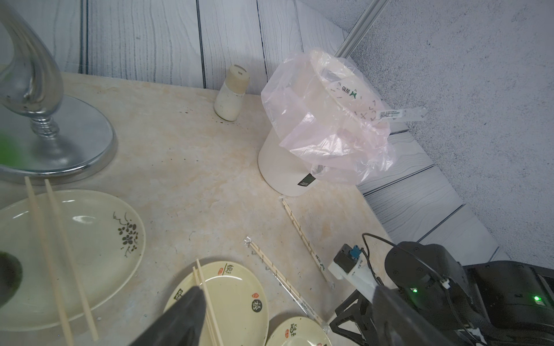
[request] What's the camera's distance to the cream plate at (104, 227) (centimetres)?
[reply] 26.3
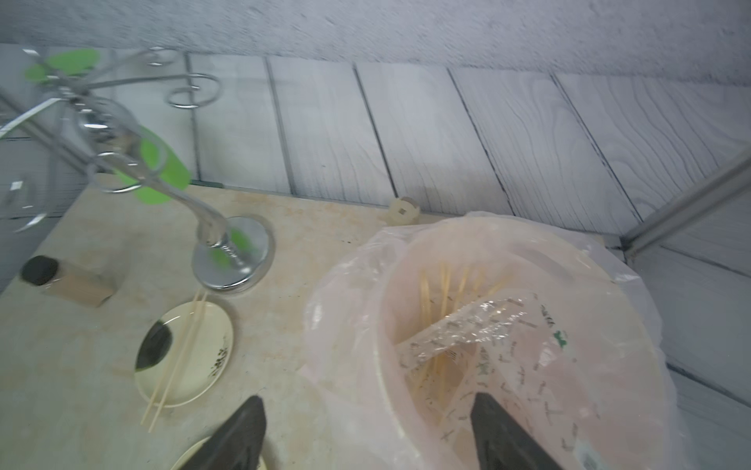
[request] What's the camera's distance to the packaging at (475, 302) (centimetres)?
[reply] 23.6
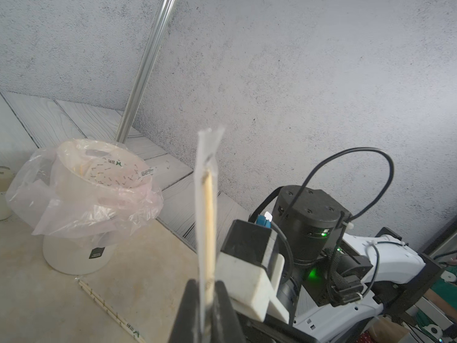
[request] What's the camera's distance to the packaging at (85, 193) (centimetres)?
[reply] 36.4
